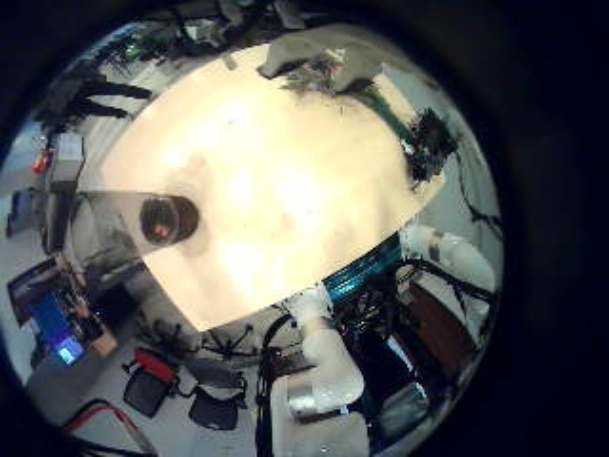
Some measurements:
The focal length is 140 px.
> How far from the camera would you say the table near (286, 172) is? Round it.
approx. 29 cm
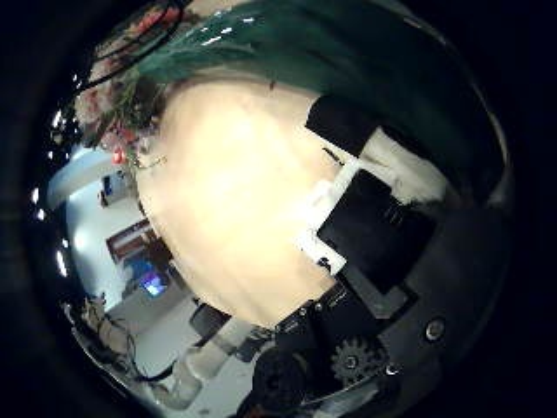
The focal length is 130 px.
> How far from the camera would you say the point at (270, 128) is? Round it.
approx. 7 cm
